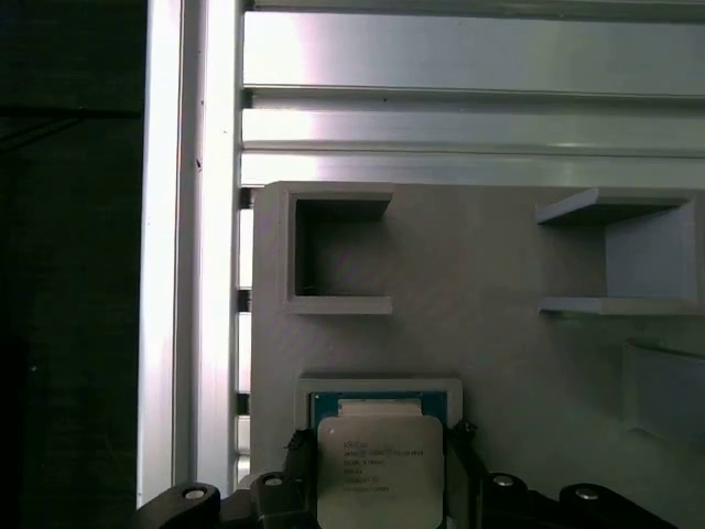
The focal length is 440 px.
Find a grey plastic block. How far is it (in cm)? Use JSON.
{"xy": [664, 379], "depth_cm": 14.8}
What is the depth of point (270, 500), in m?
0.099
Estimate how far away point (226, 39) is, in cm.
17.3
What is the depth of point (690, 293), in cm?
12.8
